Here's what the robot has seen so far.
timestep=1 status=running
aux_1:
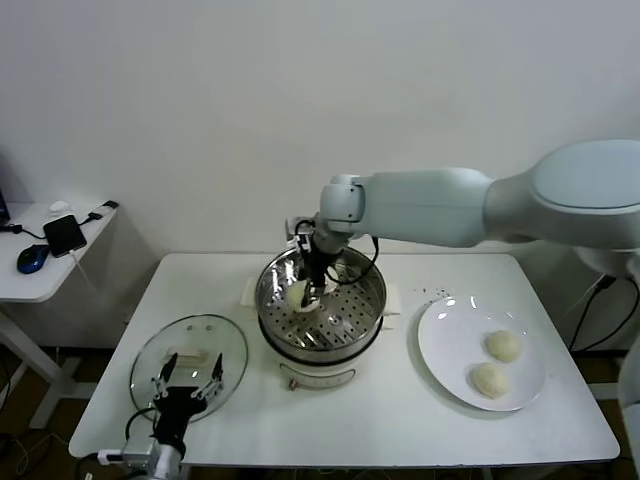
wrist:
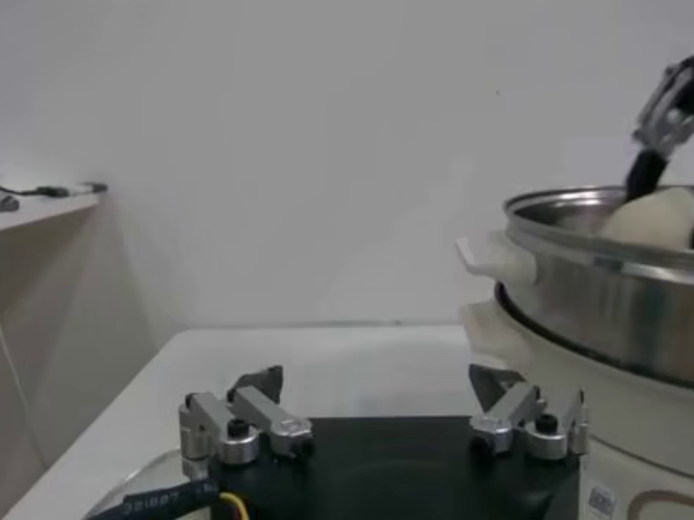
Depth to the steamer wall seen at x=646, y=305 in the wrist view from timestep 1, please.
9.5 inches.
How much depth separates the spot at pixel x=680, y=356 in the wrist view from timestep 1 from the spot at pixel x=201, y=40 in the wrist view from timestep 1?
14.6 inches.
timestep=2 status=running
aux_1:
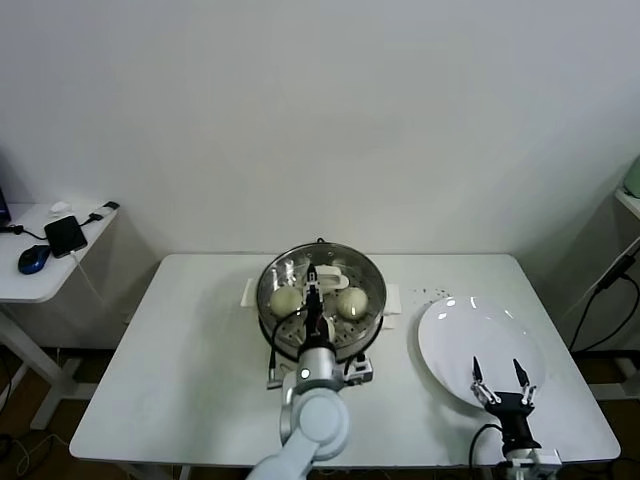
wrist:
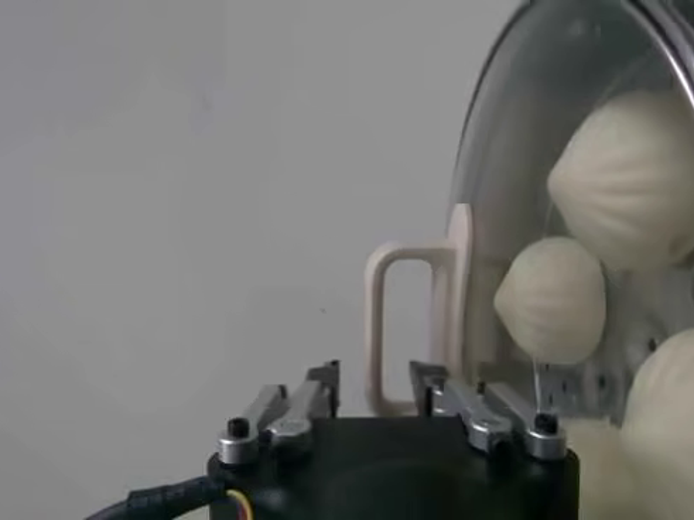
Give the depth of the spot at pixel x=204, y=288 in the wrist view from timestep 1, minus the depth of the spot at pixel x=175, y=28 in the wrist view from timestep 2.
7.6 inches.
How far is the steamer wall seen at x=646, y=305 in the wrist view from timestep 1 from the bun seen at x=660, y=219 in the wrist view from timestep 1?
3.7 inches.
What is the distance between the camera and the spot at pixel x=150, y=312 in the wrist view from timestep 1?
27.9 inches.
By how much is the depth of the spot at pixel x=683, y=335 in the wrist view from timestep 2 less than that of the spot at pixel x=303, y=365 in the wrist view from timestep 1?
16.8 inches.
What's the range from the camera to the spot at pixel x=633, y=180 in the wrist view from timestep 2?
7.2 inches.
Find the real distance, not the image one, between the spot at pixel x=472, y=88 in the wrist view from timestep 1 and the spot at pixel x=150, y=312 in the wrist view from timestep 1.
22.2 inches.
